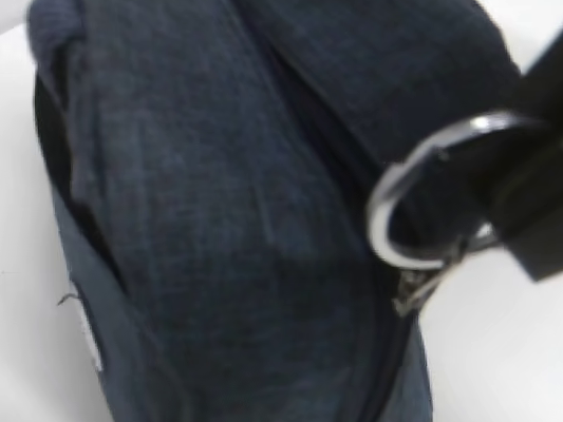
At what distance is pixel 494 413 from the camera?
0.262 meters

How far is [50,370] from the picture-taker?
10.40 inches

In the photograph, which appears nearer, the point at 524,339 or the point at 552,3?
the point at 524,339

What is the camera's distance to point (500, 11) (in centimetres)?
49.5

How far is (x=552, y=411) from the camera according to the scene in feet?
0.865

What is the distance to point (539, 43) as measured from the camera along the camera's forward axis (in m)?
0.459

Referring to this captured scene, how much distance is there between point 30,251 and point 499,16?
1.464 feet

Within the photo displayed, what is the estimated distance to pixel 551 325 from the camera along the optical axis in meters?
0.292

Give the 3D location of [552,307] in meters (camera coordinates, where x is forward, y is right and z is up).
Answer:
(0.297, 0.151, -0.054)

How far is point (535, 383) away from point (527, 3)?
1.256ft

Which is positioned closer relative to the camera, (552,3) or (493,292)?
(493,292)

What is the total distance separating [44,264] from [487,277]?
26.1 centimetres

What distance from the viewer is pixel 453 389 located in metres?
0.267

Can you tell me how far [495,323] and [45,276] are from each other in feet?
0.837

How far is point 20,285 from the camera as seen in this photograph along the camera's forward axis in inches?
11.66

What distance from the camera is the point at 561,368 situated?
278 mm

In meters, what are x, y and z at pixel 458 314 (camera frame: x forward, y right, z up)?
(0.296, 0.099, -0.058)

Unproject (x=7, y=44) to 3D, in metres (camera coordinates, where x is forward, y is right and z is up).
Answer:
(0.451, -0.241, 0.146)

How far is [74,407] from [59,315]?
0.176 feet

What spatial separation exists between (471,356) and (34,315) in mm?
236
